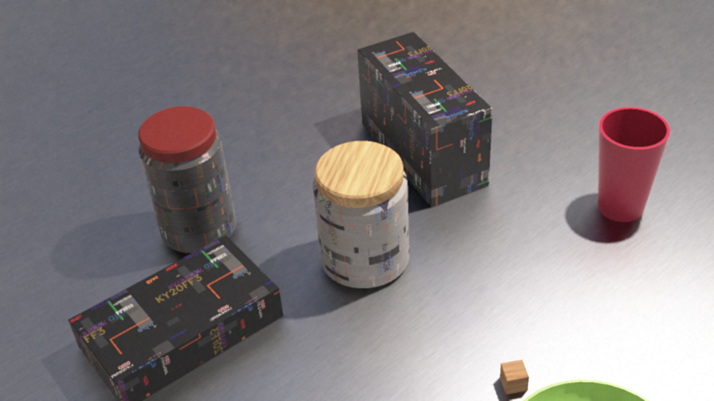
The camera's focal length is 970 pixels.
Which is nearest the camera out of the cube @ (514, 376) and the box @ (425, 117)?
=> The cube.
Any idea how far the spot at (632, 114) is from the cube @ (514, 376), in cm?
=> 30.6 cm.
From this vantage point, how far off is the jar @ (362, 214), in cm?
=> 87.3 cm.
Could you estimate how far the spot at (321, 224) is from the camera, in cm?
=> 90.9 cm.
